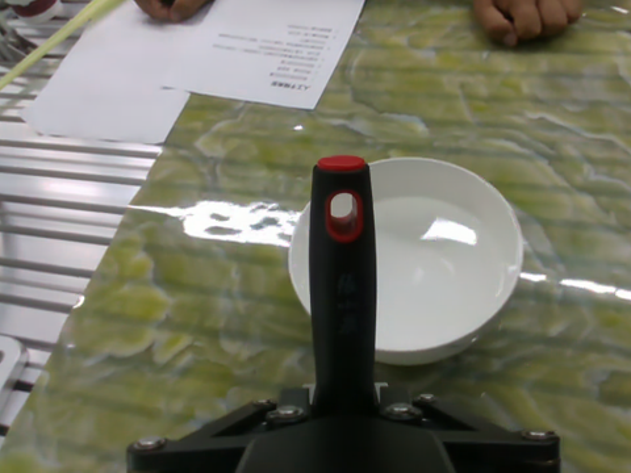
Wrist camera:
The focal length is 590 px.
Distance from camera: which is greater, the spot at pixel (454, 67) or the spot at pixel (285, 327)?
1. the spot at pixel (285, 327)
2. the spot at pixel (454, 67)
2. the spot at pixel (454, 67)
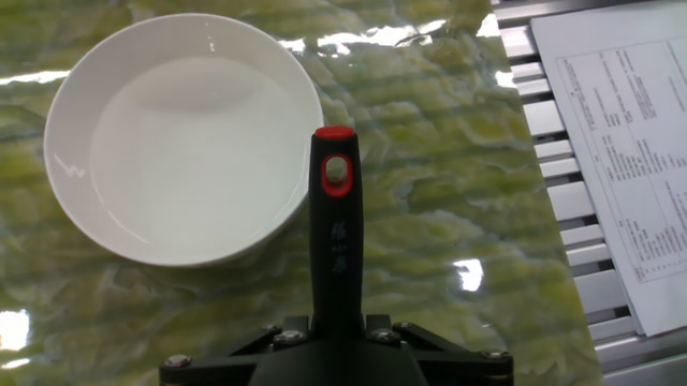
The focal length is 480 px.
Distance from camera: which is greater, the spot at pixel (8, 312) or the spot at pixel (506, 128)?
1. the spot at pixel (506, 128)
2. the spot at pixel (8, 312)
1. the spot at pixel (506, 128)
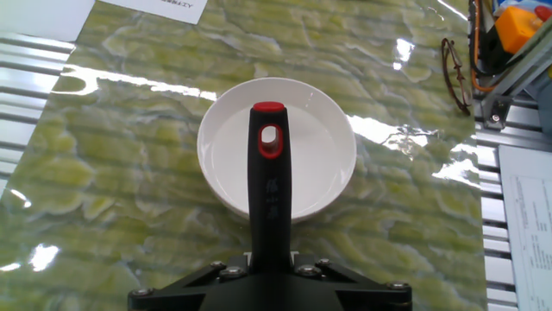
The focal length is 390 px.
Distance from camera: which is greater, the spot at pixel (59, 137) or the spot at pixel (323, 31)?
1. the spot at pixel (323, 31)
2. the spot at pixel (59, 137)
1. the spot at pixel (323, 31)
